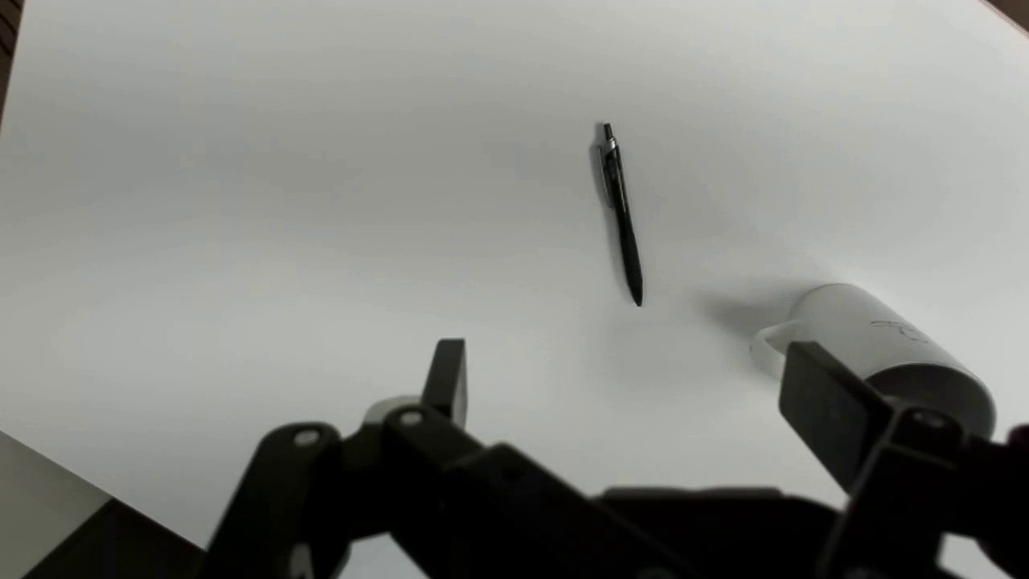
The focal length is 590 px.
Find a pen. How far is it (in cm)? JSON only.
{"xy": [608, 149], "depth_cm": 42.4}
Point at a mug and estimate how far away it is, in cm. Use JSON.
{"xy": [838, 318], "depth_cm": 38.3}
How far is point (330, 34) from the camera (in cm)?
43.2
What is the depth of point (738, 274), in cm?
44.9
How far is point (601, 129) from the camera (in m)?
0.43
